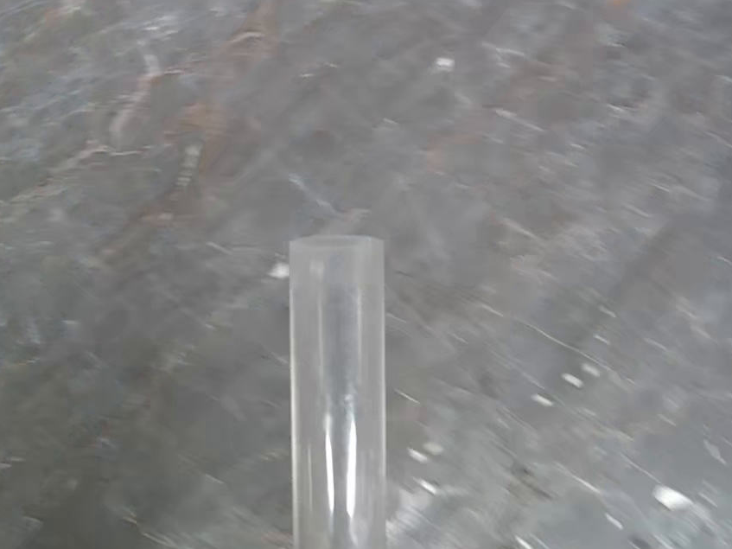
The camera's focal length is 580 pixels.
| the spot at pixel (401,450) or the spot at pixel (620,76) in front | spot at pixel (401,450) |
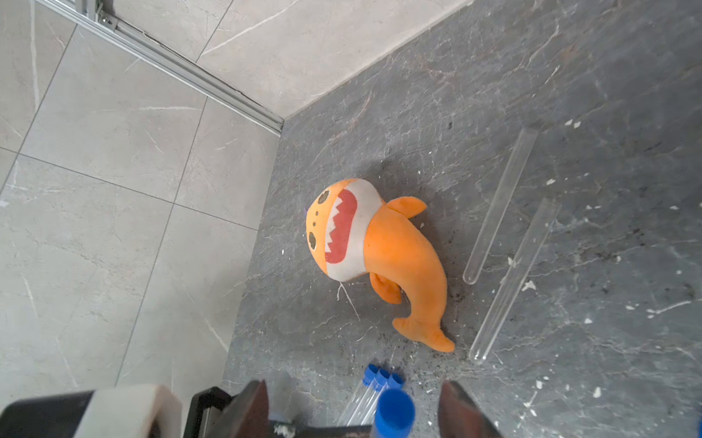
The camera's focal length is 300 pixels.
| the spot at pixel (334,253) or the spot at pixel (102,165) in front | spot at pixel (334,253) |
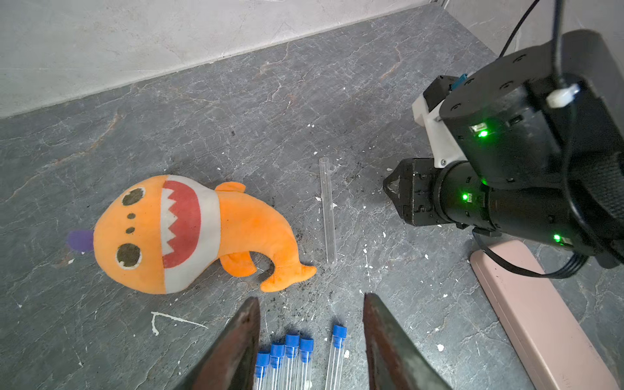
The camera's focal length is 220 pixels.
| the spot at pixel (413,134) or the spot at pixel (139,326) in front | spot at pixel (139,326) |
